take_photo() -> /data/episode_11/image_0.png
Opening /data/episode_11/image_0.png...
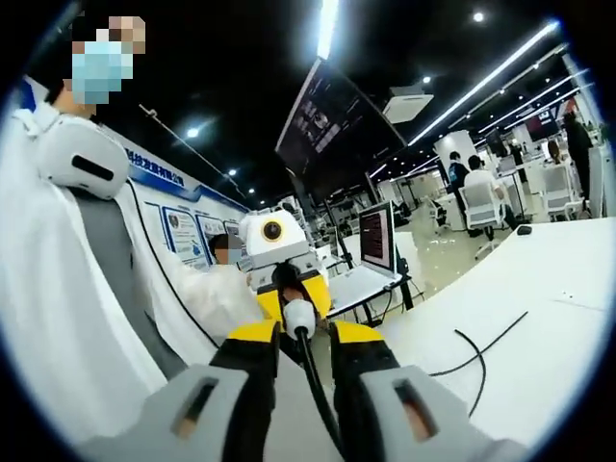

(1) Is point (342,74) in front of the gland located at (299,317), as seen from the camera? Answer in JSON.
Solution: {"result": false}
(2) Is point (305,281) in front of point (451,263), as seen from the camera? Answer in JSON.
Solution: {"result": true}
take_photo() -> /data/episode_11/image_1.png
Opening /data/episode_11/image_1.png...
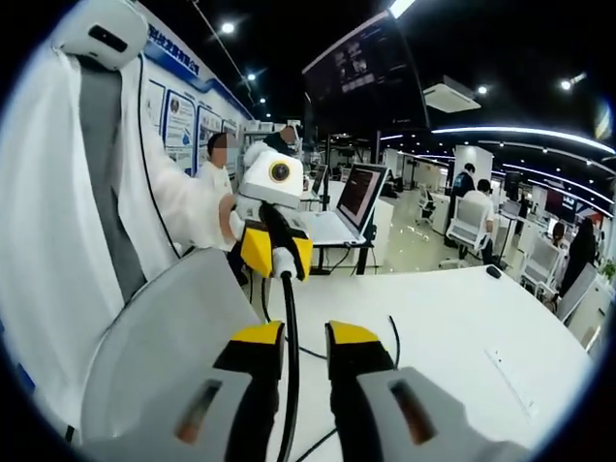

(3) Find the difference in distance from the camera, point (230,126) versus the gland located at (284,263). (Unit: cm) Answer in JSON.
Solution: {"result_cm": 270.8}
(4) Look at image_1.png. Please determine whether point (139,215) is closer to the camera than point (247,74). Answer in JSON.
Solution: {"result": true}
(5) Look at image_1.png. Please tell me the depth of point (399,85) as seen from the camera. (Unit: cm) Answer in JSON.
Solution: {"result_cm": 38.8}
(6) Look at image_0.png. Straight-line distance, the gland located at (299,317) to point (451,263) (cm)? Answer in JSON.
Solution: {"result_cm": 299.7}
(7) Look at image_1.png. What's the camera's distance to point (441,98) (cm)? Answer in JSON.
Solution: {"result_cm": 218.0}
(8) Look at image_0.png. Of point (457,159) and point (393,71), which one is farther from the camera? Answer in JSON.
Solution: {"result": "point (457,159)"}
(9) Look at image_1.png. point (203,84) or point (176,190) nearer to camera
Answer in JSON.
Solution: {"result": "point (176,190)"}
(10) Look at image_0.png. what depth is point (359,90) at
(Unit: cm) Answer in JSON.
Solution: {"result_cm": 41.7}
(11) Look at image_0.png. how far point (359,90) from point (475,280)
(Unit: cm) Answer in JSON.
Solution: {"result_cm": 73.5}
